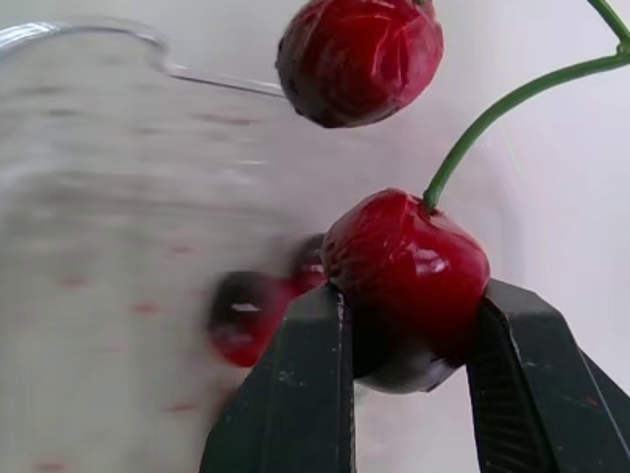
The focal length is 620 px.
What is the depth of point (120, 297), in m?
0.188
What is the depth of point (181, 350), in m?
0.196
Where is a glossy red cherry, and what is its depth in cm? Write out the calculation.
Location: (361, 50)
Edge pixels: (288, 95), (431, 4)
Span in the image = sqrt((431 - 288)^2 + (95 - 4)^2) = 169 px
True span: about 2.8 cm
Distance from the camera = focal length * true span / span in the image = 620 * 2.8 / 169 = 10.3 cm
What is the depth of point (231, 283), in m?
0.196
